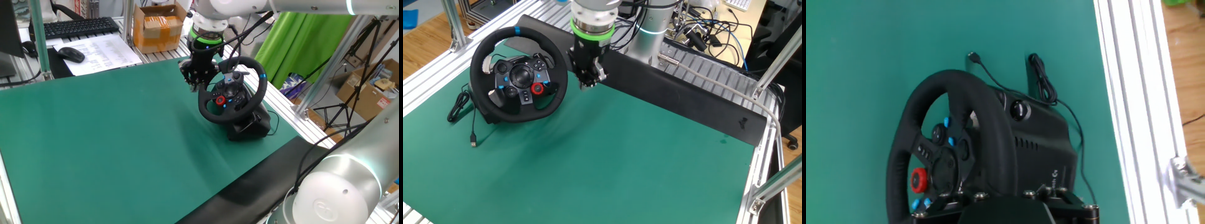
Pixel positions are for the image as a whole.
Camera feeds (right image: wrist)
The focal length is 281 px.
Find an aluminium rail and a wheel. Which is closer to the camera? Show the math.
Aluminium rail: pixel (1140, 106), depth ≈ 54.8 cm
Wheel: pixel (969, 143), depth ≈ 33.6 cm
Compare the depths: 33.6 < 54.8
Answer: wheel
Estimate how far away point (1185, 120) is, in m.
1.44
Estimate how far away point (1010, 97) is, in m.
0.43
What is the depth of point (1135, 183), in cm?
54.8
